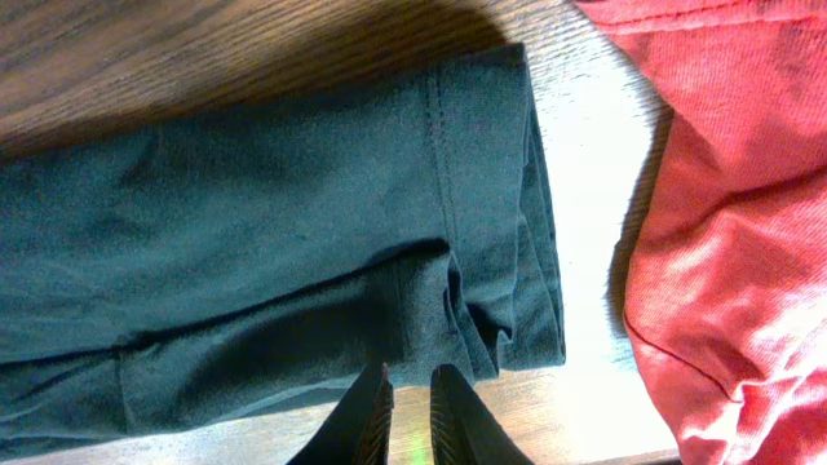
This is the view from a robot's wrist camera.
[request] From the wrist cam's point of view, where is the wrinkled cloth seen at (x=253, y=249) relative to the gripper's aim, horizontally and vertically (centimeters)? Tell me briefly.
[reply] Roughly 5.6 centimeters to the left and 0.3 centimeters up.
[request] Project the fingertip-to-wrinkled cloth seen at (x=253, y=249) vector onto the approach axis: how long is it (centimeters)? Tell me briefly.
[reply] Still 6.1 centimeters.
[request] Forward distance along the approach axis, fingertips to the red cloth seen at (x=728, y=283) (centimeters)? Tell me briefly.
[reply] 4.8 centimeters ahead.
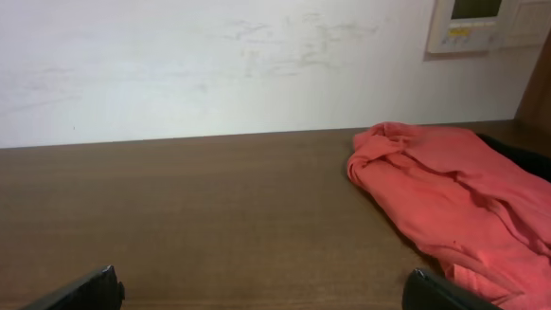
[request] Project the fingertip-to-red cloth seen at (x=479, y=212) vector onto the approach axis: how long is it (centimeters)? Tell me briefly.
[reply] Still 23.6 centimeters.
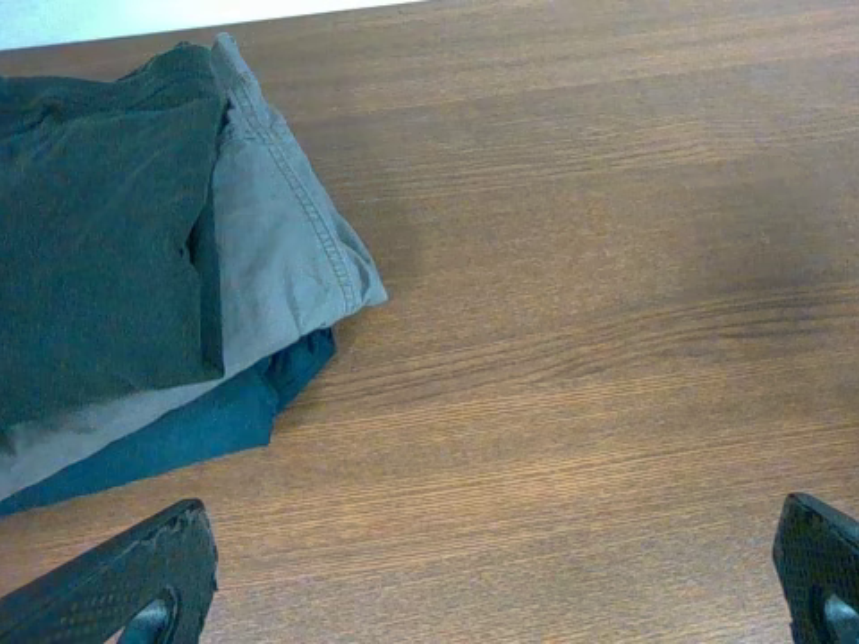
[request] Project the fingertip-to-wrinkled cloth seen at (x=74, y=279) vector onto the approach axis: how long is it (centimeters)? Tell me briefly.
[reply] Still 19.9 centimeters.
